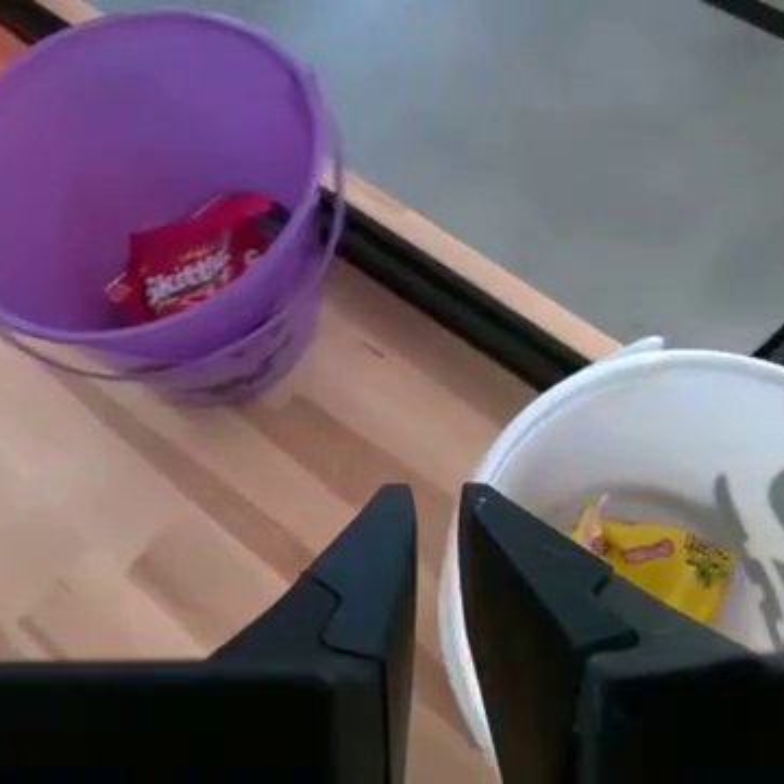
In this frame rotated by 180 degrees, is the red packet at pixel (201,258) to the left or right of the white cup at pixel (756,393)?
right
To help a person at the camera spot the white cup at pixel (756,393), should I tell them it's right or left of the red packet at pixel (201,258)?
right
Of the two sideways gaps around the purple cup at pixel (123,197), is the gap to the left border the larger one?
no
Which one, the yellow packet at pixel (658,554) or the purple cup at pixel (123,197), is not the rightmost of the two?
the purple cup
Would `dist(the red packet at pixel (201,258)) > dist(the white cup at pixel (756,393))` evaluate to true, with dist measured from the camera?
yes
Does a leftward nudge carry the yellow packet at pixel (658,554) toward the centre or away from the centre of the image?
toward the centre
